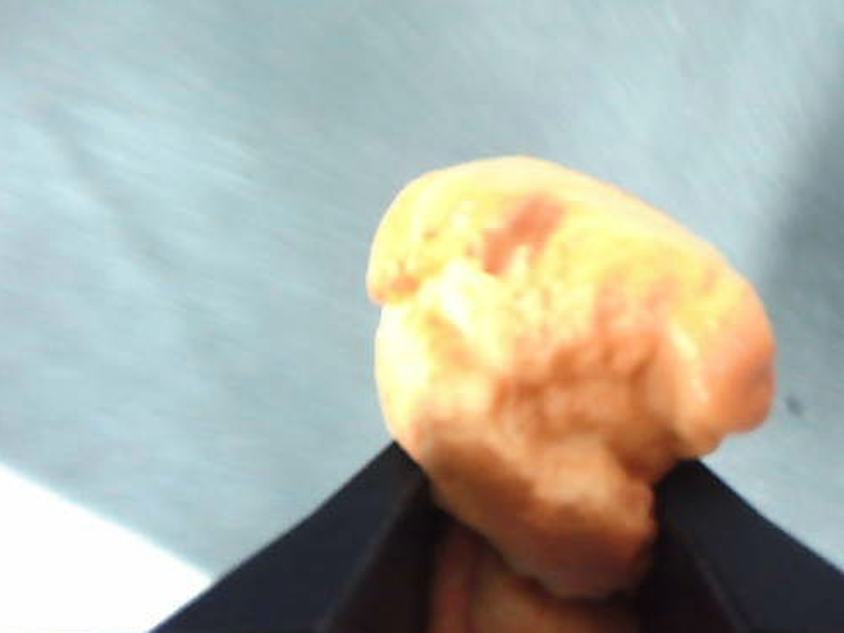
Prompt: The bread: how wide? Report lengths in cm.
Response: 4.7

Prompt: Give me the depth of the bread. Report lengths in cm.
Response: 8.5

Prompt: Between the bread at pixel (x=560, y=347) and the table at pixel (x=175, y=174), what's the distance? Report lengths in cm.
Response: 29.2

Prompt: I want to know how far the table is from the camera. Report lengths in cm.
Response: 33.0

